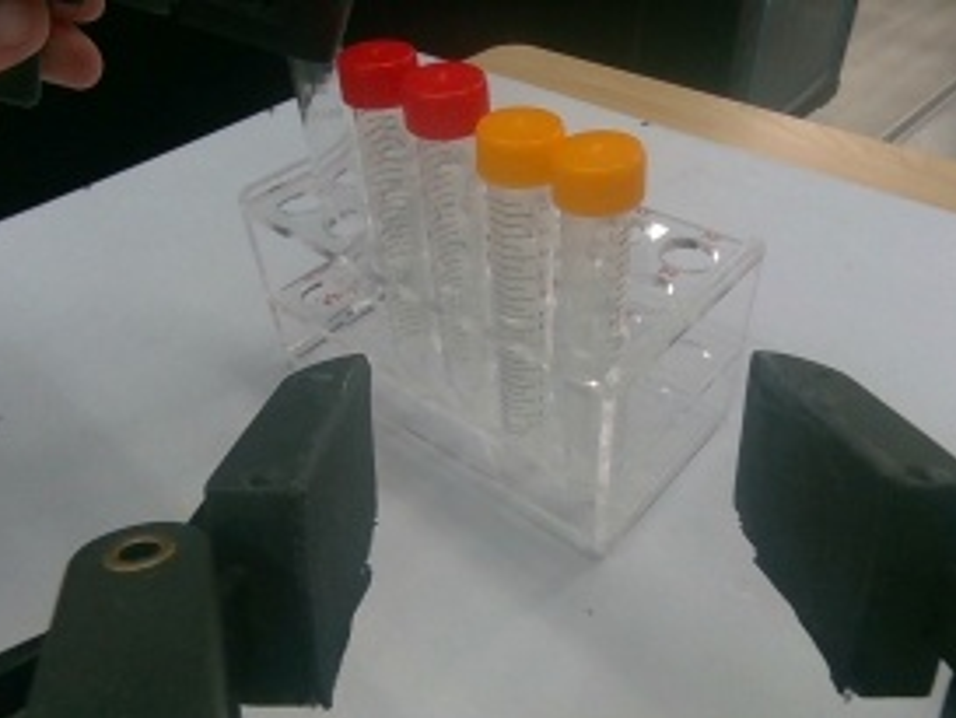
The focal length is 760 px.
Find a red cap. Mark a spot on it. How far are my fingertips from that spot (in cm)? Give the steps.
Where the fingertips would meet: pixel (563, 464), depth ≈ 11.2 cm
Red cap: pixel (446, 92), depth ≈ 17.6 cm
Ahead = object depth - fingertip depth = 17.6 - 11.2 = 6.4 cm
Right of the fingertips ≈ -2.2 cm
Down from the fingertips ≈ -8.2 cm
Total distance = sqrt(ahead^2 + right^2 + down^2) = sqrt(6.4^2 + (-2.2)^2 + (-8.2)^2) = 10.6 cm
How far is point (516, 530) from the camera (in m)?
0.244
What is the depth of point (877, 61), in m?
2.290
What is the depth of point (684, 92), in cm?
52.7
